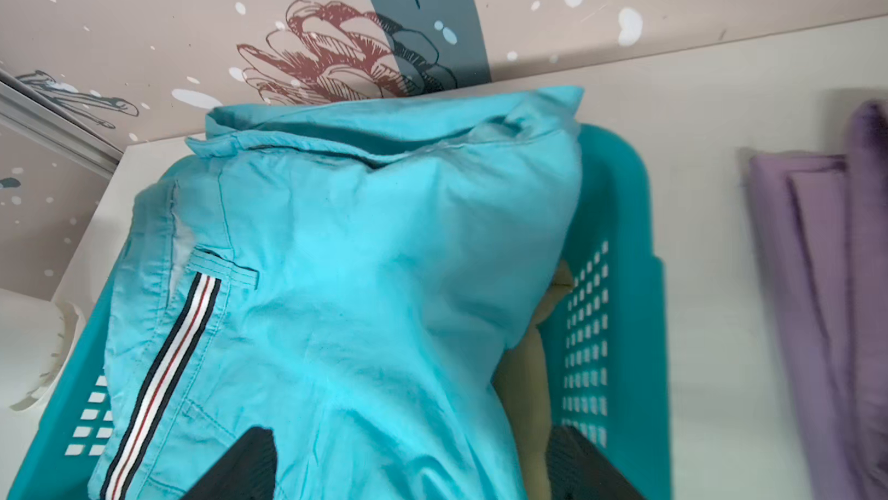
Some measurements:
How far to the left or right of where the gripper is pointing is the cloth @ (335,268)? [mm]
left by 39 millimetres
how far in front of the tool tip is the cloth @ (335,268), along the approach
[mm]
about 106 millimetres
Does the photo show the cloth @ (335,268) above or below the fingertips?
above
